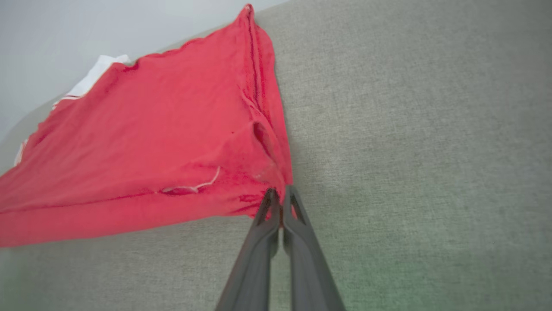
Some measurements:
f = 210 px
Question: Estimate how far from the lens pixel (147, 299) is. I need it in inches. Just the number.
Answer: 6.5

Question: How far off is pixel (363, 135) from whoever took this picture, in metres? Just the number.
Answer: 0.161

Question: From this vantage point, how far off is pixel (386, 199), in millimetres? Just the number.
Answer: 139

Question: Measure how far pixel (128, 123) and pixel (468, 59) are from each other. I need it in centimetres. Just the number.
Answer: 33.3

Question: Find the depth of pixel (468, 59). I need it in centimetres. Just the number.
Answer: 16.4

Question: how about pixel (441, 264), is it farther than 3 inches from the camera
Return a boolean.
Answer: True

